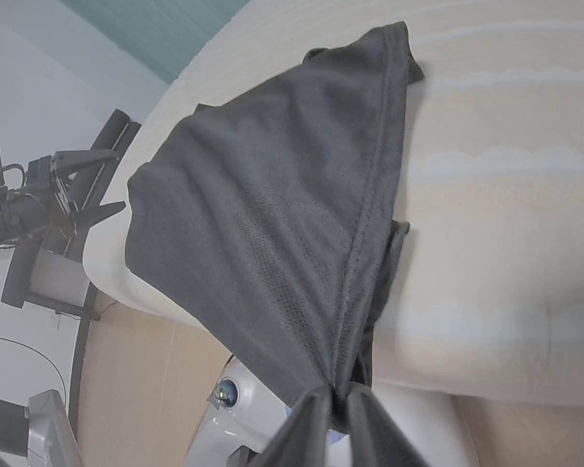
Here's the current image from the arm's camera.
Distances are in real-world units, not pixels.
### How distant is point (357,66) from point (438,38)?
In the real scene, point (438,38) and point (357,66) are separated by 86 mm, point to point.

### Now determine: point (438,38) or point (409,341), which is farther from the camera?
Between point (438,38) and point (409,341), the object deeper in the scene is point (438,38).

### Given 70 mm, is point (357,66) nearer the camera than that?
no

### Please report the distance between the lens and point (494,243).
Point (494,243) appears at a camera distance of 85 mm.

